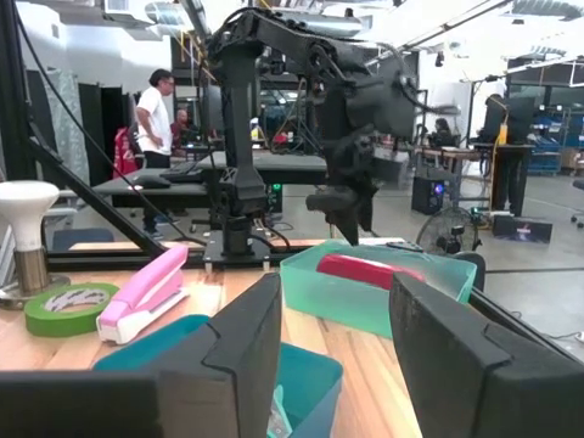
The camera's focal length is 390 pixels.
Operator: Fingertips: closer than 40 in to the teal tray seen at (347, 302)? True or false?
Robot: True.
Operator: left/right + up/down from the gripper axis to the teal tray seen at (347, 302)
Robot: Right: 2.0 in / down: 9.3 in.
